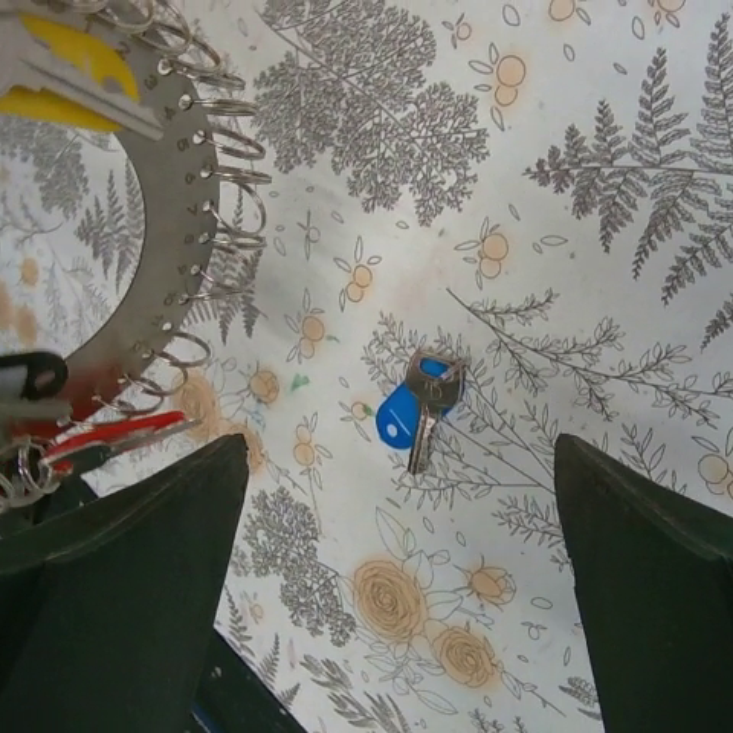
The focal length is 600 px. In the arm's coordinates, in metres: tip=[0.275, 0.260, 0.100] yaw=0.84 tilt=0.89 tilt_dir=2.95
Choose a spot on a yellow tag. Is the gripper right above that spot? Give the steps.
Yellow tag: pixel (75, 46)
Going straight down, the gripper lands at: (528, 396)
Offset right in the picture ≈ -0.074 m
Offset up in the picture ≈ 0.099 m
Picture right, in the arm's axes = (cos(yaw), sin(yaw)) = (cos(0.84), sin(0.84)) = (0.667, 0.745)
Picture up, in the arm's axes = (-sin(yaw), cos(yaw)) = (-0.745, 0.667)
Move = offset right * picture right + offset up * picture up = -0.074 * (0.667, 0.745) + 0.099 * (-0.745, 0.667) = (-0.123, 0.011) m
Target = tip + move = (0.275, 0.260) + (-0.123, 0.011) = (0.152, 0.271) m
Distance to move = sqrt((-0.123)^2 + 0.011^2) = 0.123 m
Lined up (within 0.02 m)? 0.123 >= 0.02, so no
